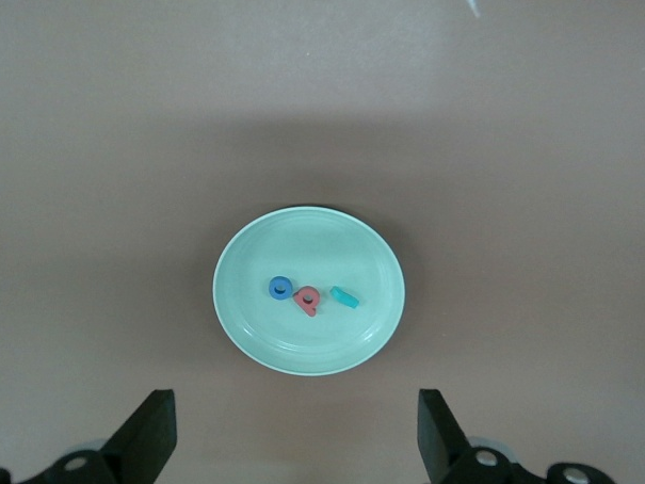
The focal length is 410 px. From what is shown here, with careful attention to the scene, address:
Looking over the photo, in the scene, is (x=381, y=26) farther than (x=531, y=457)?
No

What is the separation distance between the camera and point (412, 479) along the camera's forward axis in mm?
556

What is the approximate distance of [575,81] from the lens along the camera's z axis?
37.2 centimetres

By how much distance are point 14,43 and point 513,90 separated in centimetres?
45.0

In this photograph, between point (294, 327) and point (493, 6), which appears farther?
point (294, 327)

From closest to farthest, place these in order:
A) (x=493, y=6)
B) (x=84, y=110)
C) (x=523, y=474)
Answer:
(x=523, y=474) → (x=493, y=6) → (x=84, y=110)

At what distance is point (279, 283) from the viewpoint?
0.438m

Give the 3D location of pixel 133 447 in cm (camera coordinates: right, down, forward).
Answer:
(-5.4, 5.9, 11.7)

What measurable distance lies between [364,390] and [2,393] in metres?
0.446

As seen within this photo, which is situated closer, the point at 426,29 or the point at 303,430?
the point at 426,29

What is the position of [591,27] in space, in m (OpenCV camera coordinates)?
(0.233, -0.187, 0.355)

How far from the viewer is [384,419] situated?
51.9cm

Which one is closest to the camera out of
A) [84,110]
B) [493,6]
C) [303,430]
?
[493,6]

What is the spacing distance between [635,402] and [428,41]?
19.60 inches

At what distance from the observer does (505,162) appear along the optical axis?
0.400m

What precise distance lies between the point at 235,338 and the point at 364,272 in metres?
0.156

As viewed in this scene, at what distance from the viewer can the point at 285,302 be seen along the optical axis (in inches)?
17.81

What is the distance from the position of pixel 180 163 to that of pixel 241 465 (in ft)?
1.325

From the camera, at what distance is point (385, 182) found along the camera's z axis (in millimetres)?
409

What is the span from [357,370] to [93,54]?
0.423 metres

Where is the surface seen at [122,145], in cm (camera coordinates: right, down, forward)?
(-19.3, -9.3, 39.7)

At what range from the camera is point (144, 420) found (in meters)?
0.126

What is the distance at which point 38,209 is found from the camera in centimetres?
42.1
